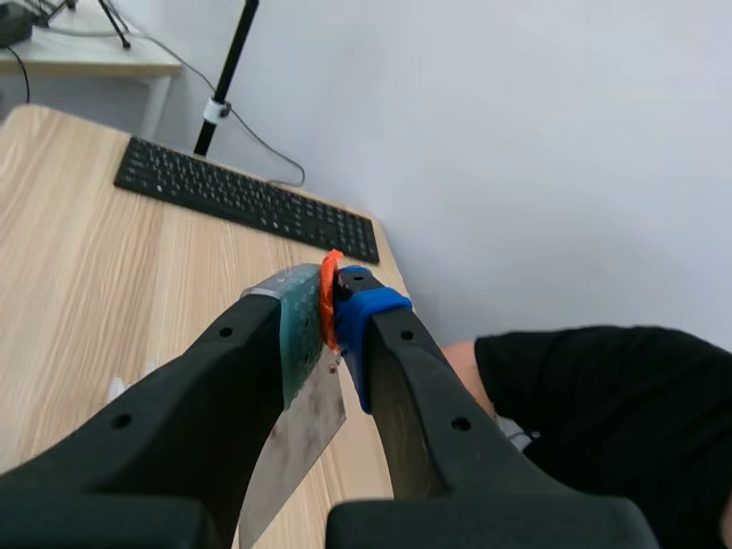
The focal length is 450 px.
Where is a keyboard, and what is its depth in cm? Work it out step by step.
Pixel: (164, 174)
Edges: (121, 160), (375, 244)
Size in the image = sqrt((375 - 121)^2 + (244 - 160)^2) = 268 px
Actual size: about 41.0 cm
Depth = focal length * actual size / size in the image = 450 * 41.0 / 268 = 68.8 cm
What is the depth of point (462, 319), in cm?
89.5
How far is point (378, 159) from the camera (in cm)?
85.1
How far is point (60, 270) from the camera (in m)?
0.462
